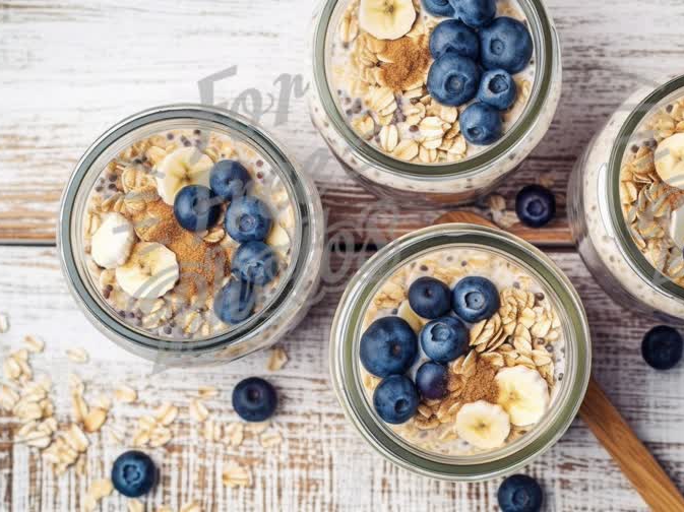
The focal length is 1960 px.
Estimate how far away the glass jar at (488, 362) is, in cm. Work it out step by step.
Edges: (328, 351), (591, 351)
Actual size ≈ 8.5 cm
Size in pixels = 591 - 328 = 263 px
Distance from the camera = focal length * actual size / size in pixels = 1960 * 8.5 / 263 = 63.3 cm
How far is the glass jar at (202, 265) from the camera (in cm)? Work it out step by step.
Edges: (56, 235), (325, 235)
Actual size ≈ 8.8 cm
Size in pixels = 325 - 56 = 269 px
Distance from the camera = focal length * actual size / size in pixels = 1960 * 8.8 / 269 = 64.1 cm
